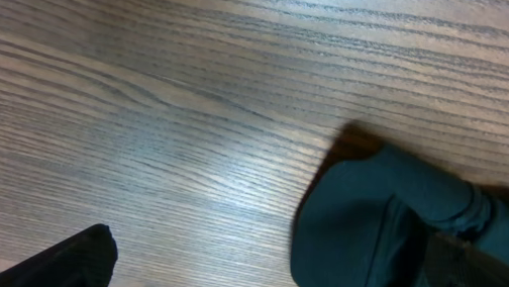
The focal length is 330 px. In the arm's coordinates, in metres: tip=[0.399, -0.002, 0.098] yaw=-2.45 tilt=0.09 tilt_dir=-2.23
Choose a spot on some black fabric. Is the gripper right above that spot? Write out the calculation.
Black fabric: pixel (384, 198)
Where the gripper would land: (254, 108)
Offset right in the image ~ 0.086 m
Offset up in the image ~ -0.065 m
Image right, in the arm's axes = (cos(yaw), sin(yaw)) = (cos(-2.45), sin(-2.45)) = (-0.770, -0.638)
Image up, in the arm's axes = (-sin(yaw), cos(yaw)) = (0.638, -0.770)
Move = offset right * image right + offset up * image up = 0.086 * (-0.770, -0.638) + (-0.065) * (0.638, -0.770) = (-0.108, -0.005) m
Goal = tip + move = (0.399, -0.002) + (-0.108, -0.005) = (0.291, -0.007) m
Distance to move = sqrt((-0.108)**2 + (-0.005)**2) = 0.108 m
Lined up (within 0.02 m)? 0.108 >= 0.02, so no
